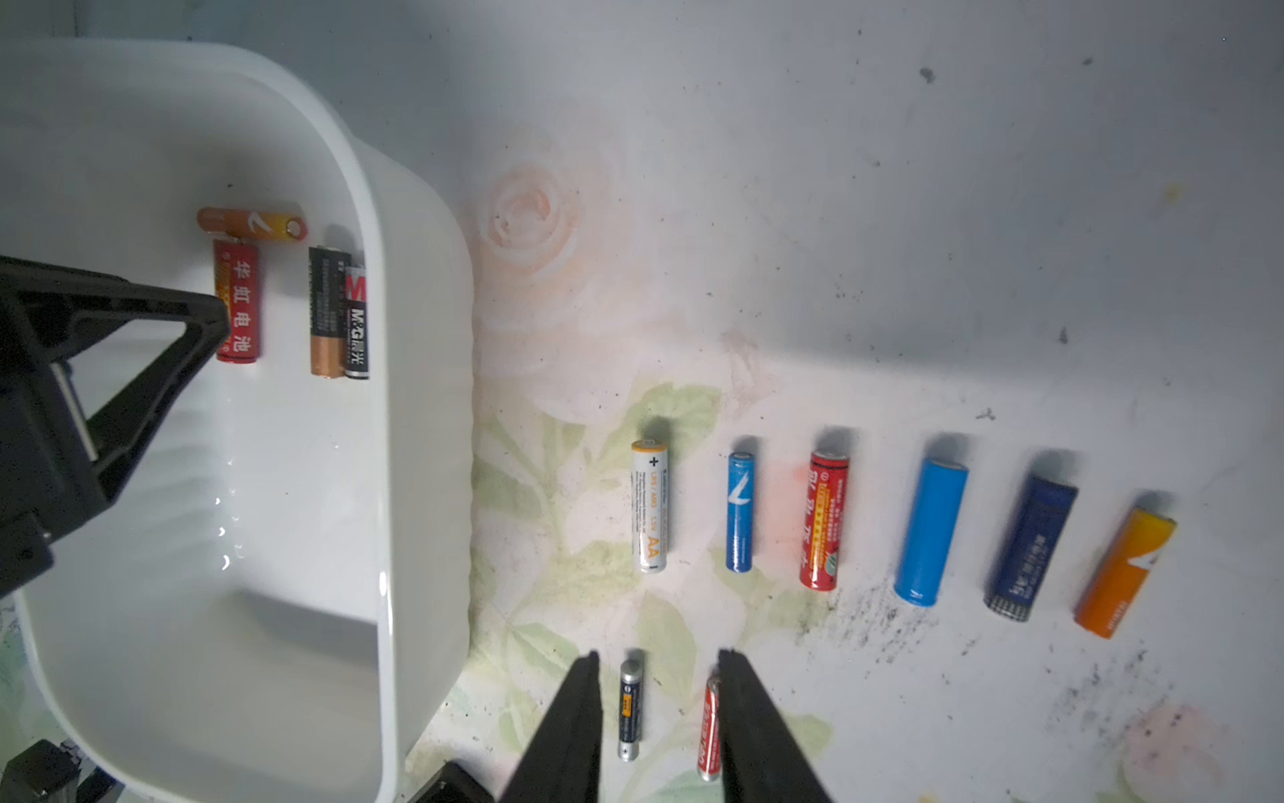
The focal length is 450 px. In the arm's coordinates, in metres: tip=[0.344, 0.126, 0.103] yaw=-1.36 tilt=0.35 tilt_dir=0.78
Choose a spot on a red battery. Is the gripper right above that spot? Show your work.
Red battery: at (826, 478)
Going straight down, the gripper lands at: (692, 507)
Gap right in the picture ~ 0.049 m
Gap up in the picture ~ 0.018 m
Picture right, in the arm's axes = (cos(yaw), sin(yaw)) = (cos(-1.36), sin(-1.36)) = (0.209, -0.978)
Picture up, in the arm's axes = (-sin(yaw), cos(yaw)) = (0.978, 0.209)
Move = gap right * picture right + gap up * picture up = 0.049 * (0.209, -0.978) + 0.018 * (0.978, 0.209) = (0.028, -0.044) m
Goal = tip + move = (0.344, 0.126) + (0.028, -0.044) = (0.372, 0.082) m
Distance to move = sqrt(0.028**2 + (-0.044)**2) = 0.052 m
Lined up (within 0.02 m)? 0.052 >= 0.02, so no
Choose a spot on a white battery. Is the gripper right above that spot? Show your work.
White battery: at (649, 450)
Going straight down, the gripper lands at: (692, 507)
Gap right in the picture ~ -0.015 m
Gap up in the picture ~ 0.025 m
Picture right, in the arm's axes = (cos(yaw), sin(yaw)) = (cos(-1.36), sin(-1.36)) = (0.209, -0.978)
Picture up, in the arm's axes = (-sin(yaw), cos(yaw)) = (0.978, 0.209)
Move = gap right * picture right + gap up * picture up = -0.015 * (0.209, -0.978) + 0.025 * (0.978, 0.209) = (0.021, 0.020) m
Goal = tip + move = (0.344, 0.126) + (0.021, 0.020) = (0.365, 0.146) m
Distance to move = sqrt(0.021**2 + 0.020**2) = 0.029 m
Lined up (within 0.02 m)? 0.029 >= 0.02, so no
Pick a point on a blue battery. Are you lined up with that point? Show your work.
Blue battery: at (943, 478)
Going straight down, the gripper lands at: (692, 507)
Gap right in the picture ~ 0.086 m
Gap up in the picture ~ 0.020 m
Picture right, in the arm's axes = (cos(yaw), sin(yaw)) = (cos(-1.36), sin(-1.36)) = (0.209, -0.978)
Picture up, in the arm's axes = (-sin(yaw), cos(yaw)) = (0.978, 0.209)
Move = gap right * picture right + gap up * picture up = 0.086 * (0.209, -0.978) + 0.020 * (0.978, 0.209) = (0.038, -0.080) m
Goal = tip + move = (0.344, 0.126) + (0.038, -0.080) = (0.382, 0.046) m
Distance to move = sqrt(0.038**2 + (-0.080)**2) = 0.089 m
Lined up (within 0.02 m)? 0.089 >= 0.02, so no
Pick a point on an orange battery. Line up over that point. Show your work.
Orange battery: at (1147, 530)
Going straight down, the gripper lands at: (692, 507)
Gap right in the picture ~ 0.152 m
Gap up in the picture ~ 0.006 m (measured parallel to the ground, though from here the point appears below the landing spot)
Picture right, in the arm's axes = (cos(yaw), sin(yaw)) = (cos(-1.36), sin(-1.36)) = (0.209, -0.978)
Picture up, in the arm's axes = (-sin(yaw), cos(yaw)) = (0.978, 0.209)
Move = gap right * picture right + gap up * picture up = 0.152 * (0.209, -0.978) + 0.006 * (0.978, 0.209) = (0.038, -0.147) m
Goal = tip + move = (0.344, 0.126) + (0.038, -0.147) = (0.382, -0.021) m
Distance to move = sqrt(0.038**2 + (-0.147)**2) = 0.152 m
Lined up to begin with (within 0.02 m)? 0.152 >= 0.02, so no
